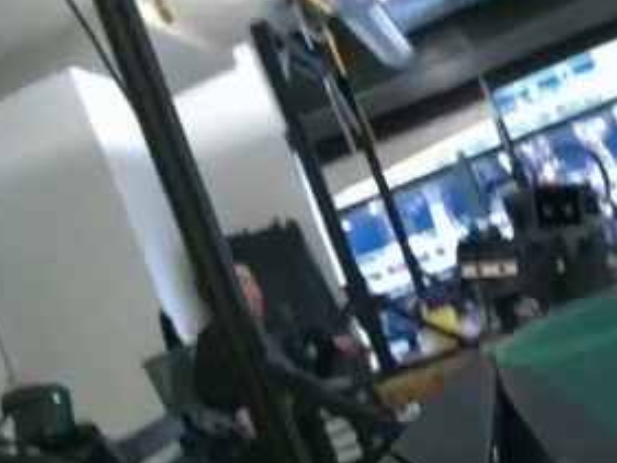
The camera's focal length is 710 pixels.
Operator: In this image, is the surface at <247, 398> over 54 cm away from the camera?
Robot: Yes
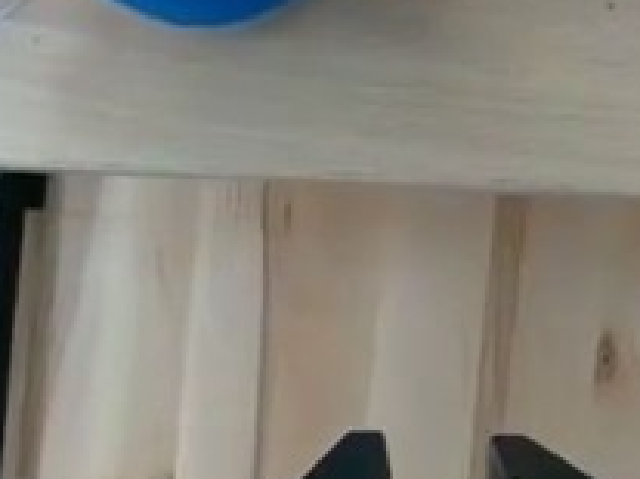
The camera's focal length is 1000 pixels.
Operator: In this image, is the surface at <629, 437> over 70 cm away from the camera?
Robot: No
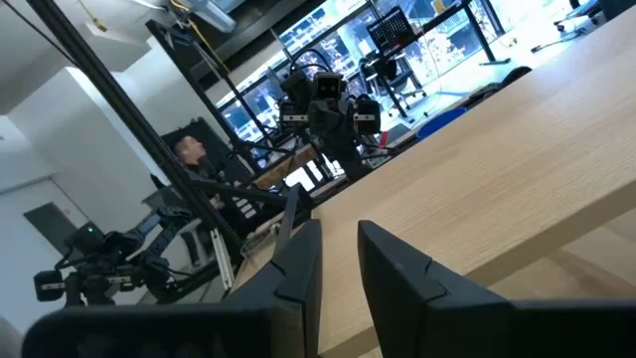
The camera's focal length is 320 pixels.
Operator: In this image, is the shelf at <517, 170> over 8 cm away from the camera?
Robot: Yes
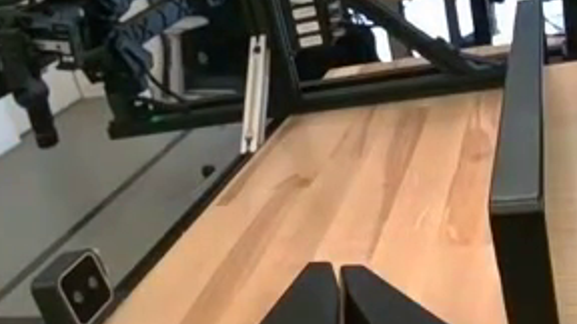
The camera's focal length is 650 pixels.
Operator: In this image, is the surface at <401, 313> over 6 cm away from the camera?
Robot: Yes
